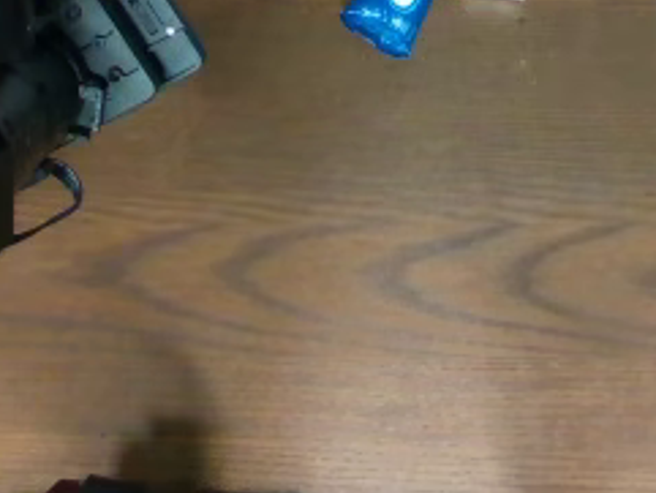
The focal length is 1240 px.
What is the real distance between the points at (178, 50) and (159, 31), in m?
0.012
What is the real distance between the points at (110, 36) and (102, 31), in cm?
0.4
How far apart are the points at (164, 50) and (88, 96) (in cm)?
3.9
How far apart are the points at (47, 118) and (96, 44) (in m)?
0.056
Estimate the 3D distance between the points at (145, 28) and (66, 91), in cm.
5.5
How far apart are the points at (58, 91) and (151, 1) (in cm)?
6.7
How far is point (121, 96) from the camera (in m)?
0.541
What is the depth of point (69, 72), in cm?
51.9
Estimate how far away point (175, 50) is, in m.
0.557
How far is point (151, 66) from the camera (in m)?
0.545
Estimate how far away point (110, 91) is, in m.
0.540
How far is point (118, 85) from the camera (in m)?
0.540
